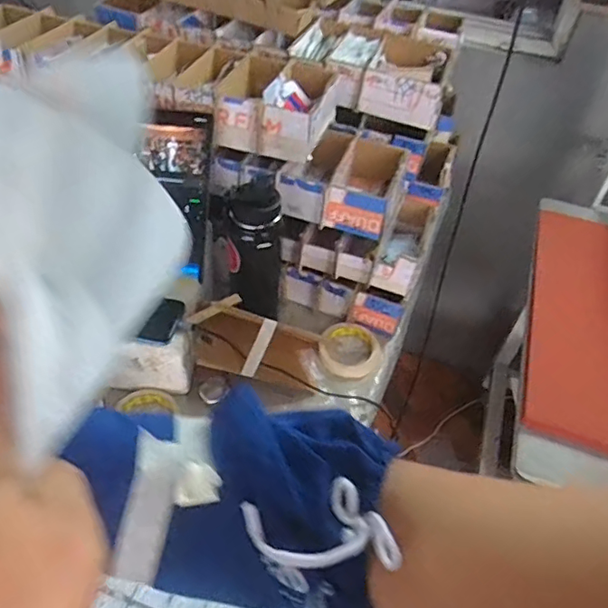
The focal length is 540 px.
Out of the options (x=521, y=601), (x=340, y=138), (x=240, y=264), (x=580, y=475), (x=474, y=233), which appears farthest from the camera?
(x=474, y=233)

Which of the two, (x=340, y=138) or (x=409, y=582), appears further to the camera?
(x=340, y=138)

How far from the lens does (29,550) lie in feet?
0.477

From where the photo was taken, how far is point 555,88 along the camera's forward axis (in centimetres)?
117.3

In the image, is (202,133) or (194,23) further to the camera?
(194,23)

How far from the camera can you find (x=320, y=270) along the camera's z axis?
0.880 meters

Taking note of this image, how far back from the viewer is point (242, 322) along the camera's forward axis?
29.86 inches

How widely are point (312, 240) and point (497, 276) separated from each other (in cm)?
104.8

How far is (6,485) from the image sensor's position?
15.4cm

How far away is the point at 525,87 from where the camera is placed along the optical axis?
126.5 centimetres

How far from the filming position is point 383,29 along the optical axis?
1006mm

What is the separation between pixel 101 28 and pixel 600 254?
0.984m

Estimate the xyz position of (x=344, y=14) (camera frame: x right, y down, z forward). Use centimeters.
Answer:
(7.7, -55.6, 103.3)

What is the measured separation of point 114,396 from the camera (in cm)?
77.0

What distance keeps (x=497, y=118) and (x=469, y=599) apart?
137.4cm

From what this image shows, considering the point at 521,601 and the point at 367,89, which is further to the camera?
the point at 367,89

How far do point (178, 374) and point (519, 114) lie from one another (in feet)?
3.477

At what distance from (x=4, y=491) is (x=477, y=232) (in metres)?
1.640

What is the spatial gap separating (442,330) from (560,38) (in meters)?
1.054

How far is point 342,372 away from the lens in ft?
2.794

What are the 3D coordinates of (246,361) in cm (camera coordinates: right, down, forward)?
(-8.0, 8.0, 75.4)

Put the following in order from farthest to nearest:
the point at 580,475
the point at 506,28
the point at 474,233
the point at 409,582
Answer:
the point at 474,233 > the point at 506,28 > the point at 580,475 > the point at 409,582

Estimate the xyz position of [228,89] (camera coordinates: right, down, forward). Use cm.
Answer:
(-12.5, -35.6, 89.2)
